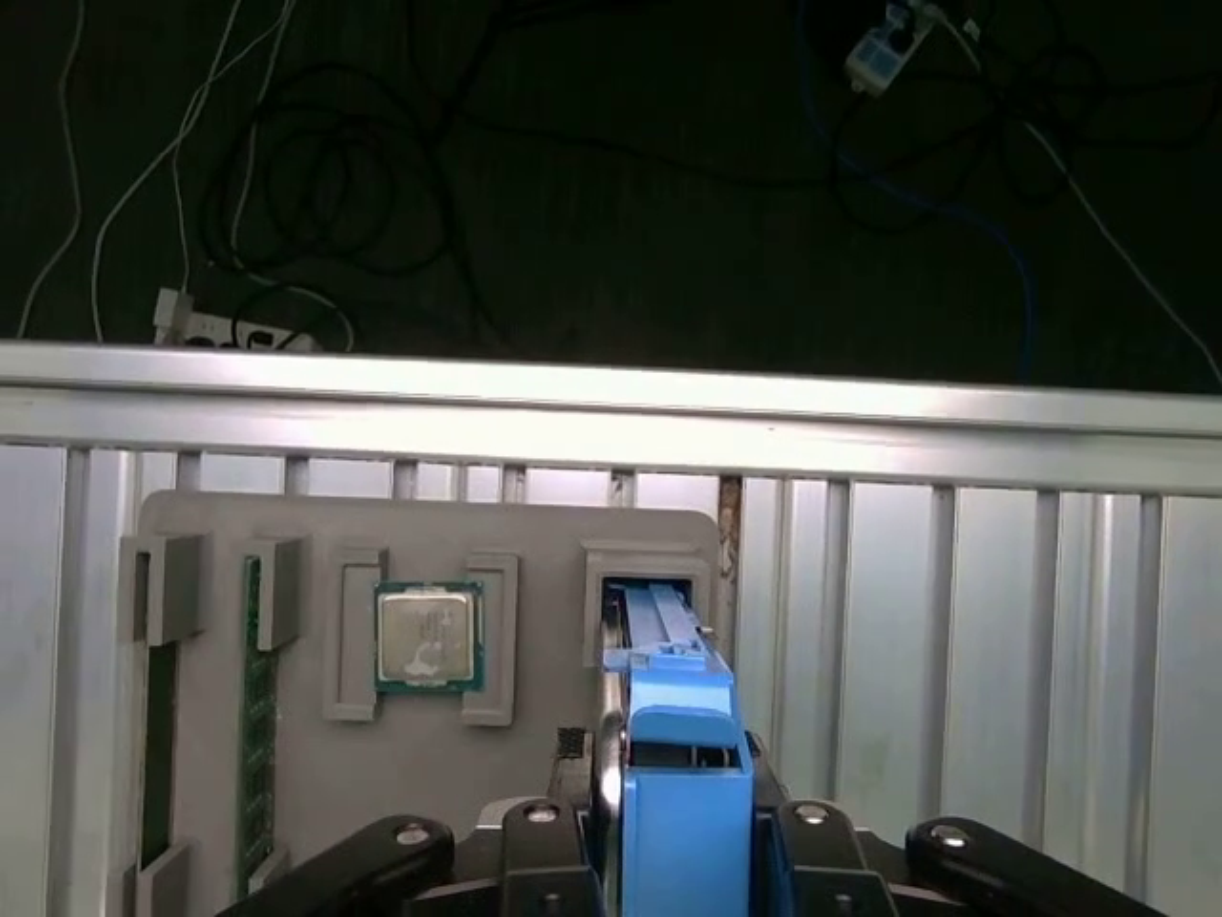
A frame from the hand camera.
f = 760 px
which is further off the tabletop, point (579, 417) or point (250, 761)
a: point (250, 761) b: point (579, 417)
a
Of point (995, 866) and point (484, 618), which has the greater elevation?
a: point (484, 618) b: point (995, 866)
b
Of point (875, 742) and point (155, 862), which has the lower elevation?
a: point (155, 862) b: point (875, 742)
b
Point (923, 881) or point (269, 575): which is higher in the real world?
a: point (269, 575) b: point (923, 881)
b
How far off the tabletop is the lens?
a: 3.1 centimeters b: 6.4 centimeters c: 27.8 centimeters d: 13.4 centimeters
c
